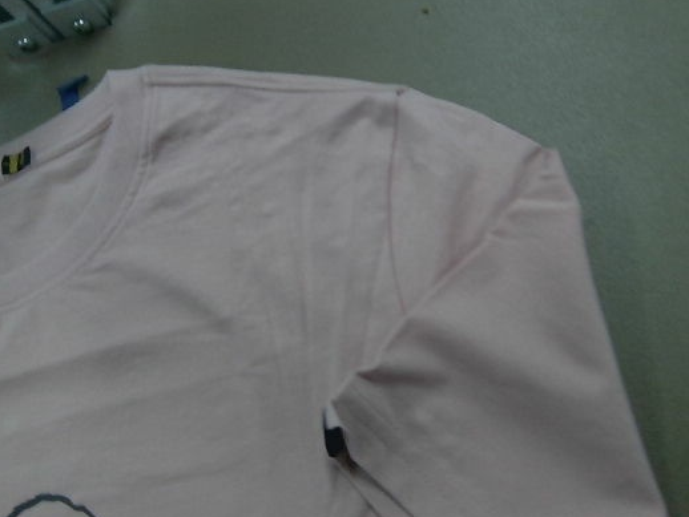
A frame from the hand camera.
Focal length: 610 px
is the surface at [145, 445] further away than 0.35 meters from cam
No.

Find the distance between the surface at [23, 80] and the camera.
0.337 meters.

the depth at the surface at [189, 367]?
0.259 meters.

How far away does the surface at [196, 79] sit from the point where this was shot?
0.306 meters.

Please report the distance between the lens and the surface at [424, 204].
0.255 meters.

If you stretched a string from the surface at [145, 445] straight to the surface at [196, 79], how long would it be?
0.174 meters.

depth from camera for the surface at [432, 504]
0.219 meters.

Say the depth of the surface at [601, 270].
0.232 meters.

